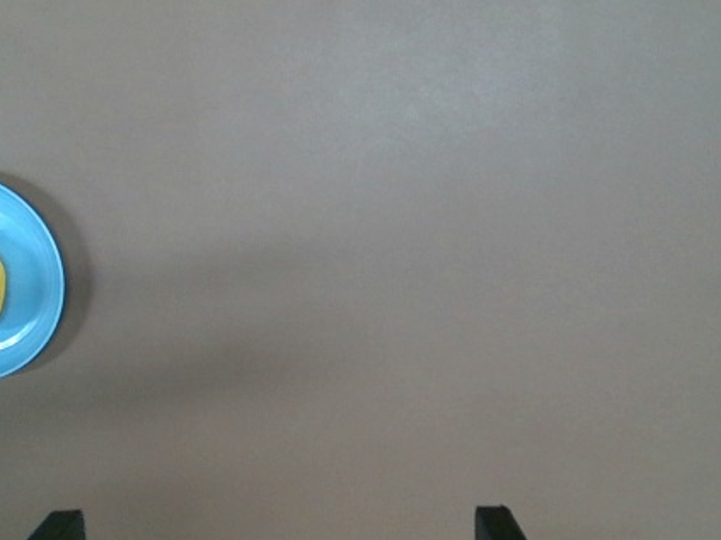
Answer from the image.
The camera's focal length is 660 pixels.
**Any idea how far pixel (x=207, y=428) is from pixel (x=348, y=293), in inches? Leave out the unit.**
7.6

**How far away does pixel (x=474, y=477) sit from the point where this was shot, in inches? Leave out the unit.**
26.0

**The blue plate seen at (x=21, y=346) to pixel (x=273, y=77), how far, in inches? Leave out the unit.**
13.5

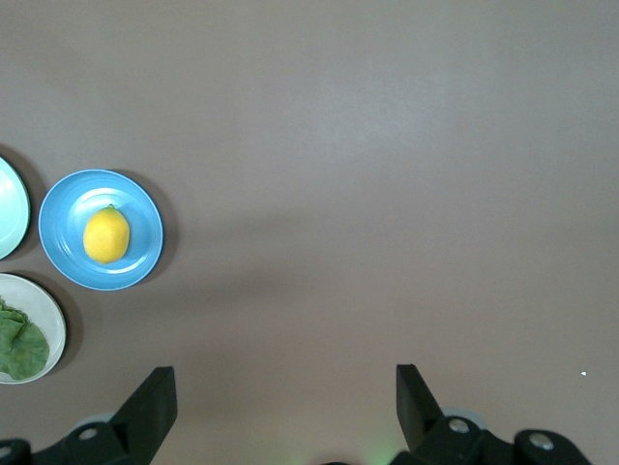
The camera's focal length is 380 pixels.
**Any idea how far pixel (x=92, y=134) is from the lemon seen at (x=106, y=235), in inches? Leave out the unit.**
6.7

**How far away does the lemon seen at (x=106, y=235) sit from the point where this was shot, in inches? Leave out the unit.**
22.0

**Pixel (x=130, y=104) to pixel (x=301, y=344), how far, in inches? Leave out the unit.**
19.1

